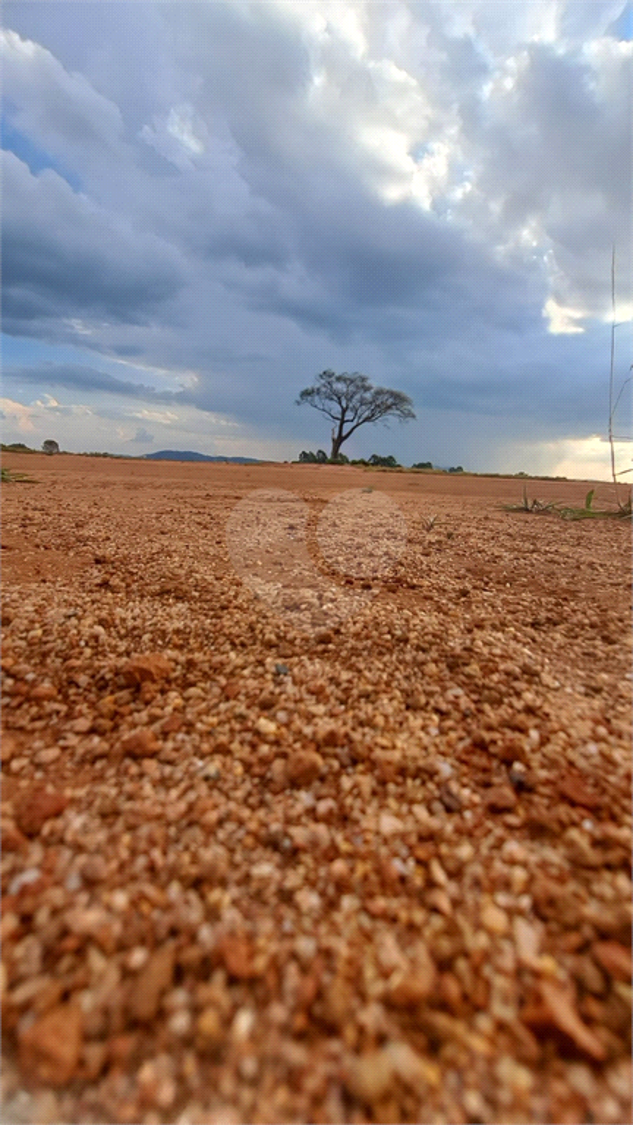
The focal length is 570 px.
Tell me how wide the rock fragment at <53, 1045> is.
13 mm
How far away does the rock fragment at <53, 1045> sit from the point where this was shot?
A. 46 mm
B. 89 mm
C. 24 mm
B
